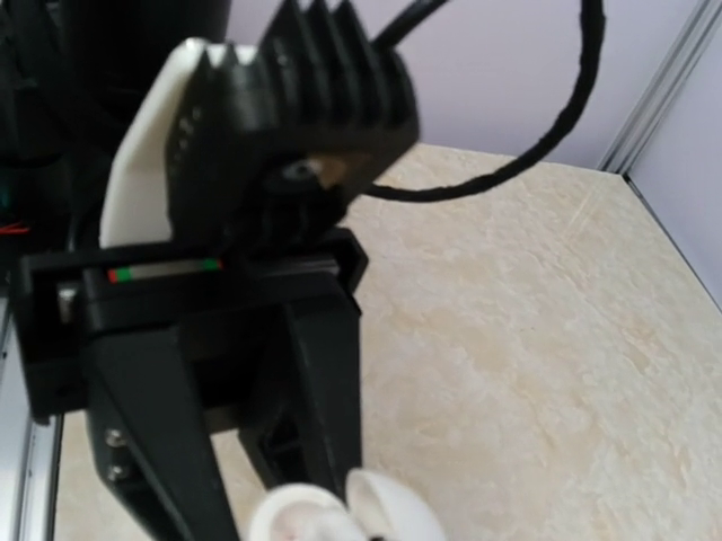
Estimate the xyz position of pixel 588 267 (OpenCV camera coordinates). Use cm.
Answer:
(26.4, -0.4, 62.5)

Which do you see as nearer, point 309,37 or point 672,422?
point 309,37

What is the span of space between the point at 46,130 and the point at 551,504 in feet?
1.322

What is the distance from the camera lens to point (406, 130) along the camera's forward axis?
0.289 feet

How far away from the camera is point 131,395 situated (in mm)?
117

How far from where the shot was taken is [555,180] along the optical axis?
0.747 meters

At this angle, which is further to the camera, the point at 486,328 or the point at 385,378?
the point at 486,328

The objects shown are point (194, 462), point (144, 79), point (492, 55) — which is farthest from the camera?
point (492, 55)

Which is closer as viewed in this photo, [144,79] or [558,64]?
[144,79]

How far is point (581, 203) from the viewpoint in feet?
2.378

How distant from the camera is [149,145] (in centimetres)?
11.8

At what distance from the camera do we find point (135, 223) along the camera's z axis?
140 mm

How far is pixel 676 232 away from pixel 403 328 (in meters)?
0.513

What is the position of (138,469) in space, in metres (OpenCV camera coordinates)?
(-0.058, 0.053, 0.145)

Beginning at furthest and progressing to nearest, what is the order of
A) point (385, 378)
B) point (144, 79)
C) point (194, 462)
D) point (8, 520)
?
point (385, 378) > point (8, 520) > point (144, 79) > point (194, 462)

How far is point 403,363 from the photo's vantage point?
45.9 centimetres

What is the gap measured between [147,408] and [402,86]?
8.3 cm

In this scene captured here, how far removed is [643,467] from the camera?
445 mm

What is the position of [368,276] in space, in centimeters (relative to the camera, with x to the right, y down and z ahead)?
(1.2, 0.5, 51.9)

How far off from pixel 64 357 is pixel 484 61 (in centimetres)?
67.7

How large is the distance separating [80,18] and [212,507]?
142mm

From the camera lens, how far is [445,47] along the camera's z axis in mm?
674

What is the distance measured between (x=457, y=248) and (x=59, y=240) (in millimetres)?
375
